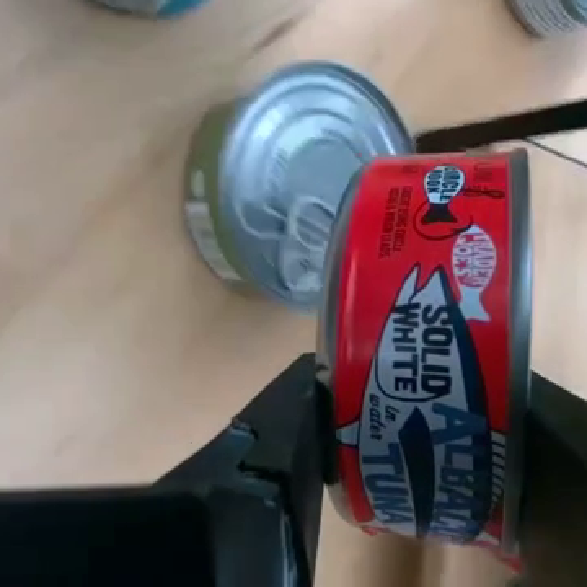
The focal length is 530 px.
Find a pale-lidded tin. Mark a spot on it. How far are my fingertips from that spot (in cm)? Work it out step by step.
Where the fingertips would meet: pixel (395, 383), depth ≈ 10.9 cm
Pale-lidded tin: pixel (281, 147), depth ≈ 16.9 cm
Ahead = object depth - fingertip depth = 16.9 - 10.9 = 6.0 cm
Right of the fingertips ≈ -3.1 cm
Down from the fingertips ≈ -6.5 cm
Total distance = √(ahead² + right² + down²) = √(6.0² + (-3.1)² + (-6.5)²) = 9.4 cm
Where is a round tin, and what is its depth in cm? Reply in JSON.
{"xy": [423, 341], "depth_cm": 8.3}
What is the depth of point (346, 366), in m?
0.09
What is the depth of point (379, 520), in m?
0.10
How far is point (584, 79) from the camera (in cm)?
34.7
